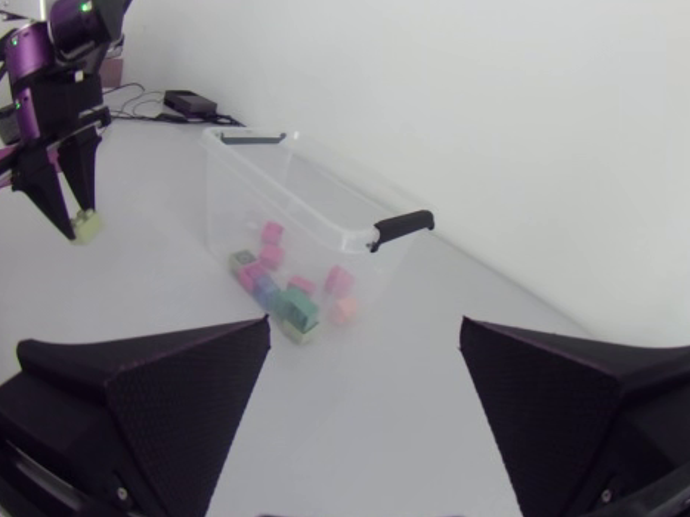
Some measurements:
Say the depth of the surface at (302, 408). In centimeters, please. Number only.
32.0
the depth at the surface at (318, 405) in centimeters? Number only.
32.9
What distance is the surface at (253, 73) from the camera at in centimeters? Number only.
98.1
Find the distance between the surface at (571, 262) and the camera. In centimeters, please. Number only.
62.5
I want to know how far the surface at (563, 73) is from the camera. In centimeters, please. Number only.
50.9
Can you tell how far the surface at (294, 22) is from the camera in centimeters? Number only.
83.4
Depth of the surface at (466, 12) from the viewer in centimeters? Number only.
57.5
